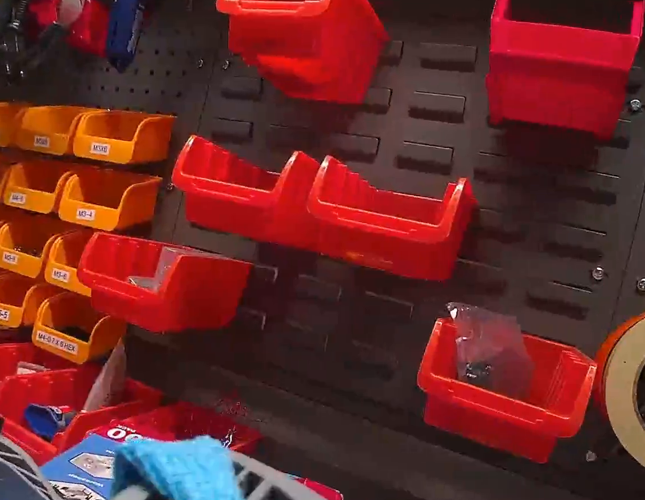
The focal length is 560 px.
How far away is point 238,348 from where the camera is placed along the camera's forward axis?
0.599 metres

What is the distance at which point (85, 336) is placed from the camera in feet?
2.050

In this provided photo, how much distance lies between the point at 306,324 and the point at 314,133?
0.202m

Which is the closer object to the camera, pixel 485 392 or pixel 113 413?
pixel 485 392

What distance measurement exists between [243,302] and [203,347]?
71 mm

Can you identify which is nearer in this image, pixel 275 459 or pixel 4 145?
pixel 275 459

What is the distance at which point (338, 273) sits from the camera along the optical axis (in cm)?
57.6

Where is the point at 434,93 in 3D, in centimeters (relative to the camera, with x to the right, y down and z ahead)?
(11.1, -15.2, 56.8)

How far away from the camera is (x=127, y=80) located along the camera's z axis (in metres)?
0.703

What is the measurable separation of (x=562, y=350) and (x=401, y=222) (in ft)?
0.671

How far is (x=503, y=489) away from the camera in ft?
1.633

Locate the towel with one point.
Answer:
(193, 485)

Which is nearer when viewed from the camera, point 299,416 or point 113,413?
point 113,413

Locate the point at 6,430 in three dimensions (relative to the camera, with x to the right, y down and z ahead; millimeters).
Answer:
(-295, 168, 467)

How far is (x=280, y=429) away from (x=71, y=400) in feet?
0.764

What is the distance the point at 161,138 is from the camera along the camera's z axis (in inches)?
24.97

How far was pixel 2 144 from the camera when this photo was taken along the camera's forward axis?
2.182 ft

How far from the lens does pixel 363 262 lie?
426 millimetres
